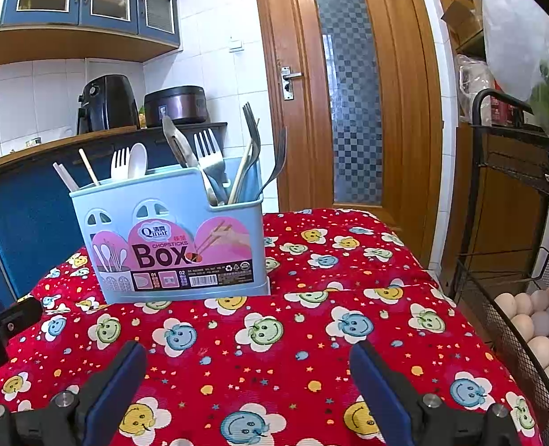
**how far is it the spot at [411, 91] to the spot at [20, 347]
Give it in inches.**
Approximately 60.8 in.

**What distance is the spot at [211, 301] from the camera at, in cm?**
Approximately 24.3 cm.

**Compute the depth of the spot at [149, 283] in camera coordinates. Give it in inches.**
Approximately 9.7 in.

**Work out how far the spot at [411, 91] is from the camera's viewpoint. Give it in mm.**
Approximately 1112 mm.

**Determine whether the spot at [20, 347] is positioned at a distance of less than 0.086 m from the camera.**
No.

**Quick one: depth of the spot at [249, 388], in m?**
Approximately 0.159 m.

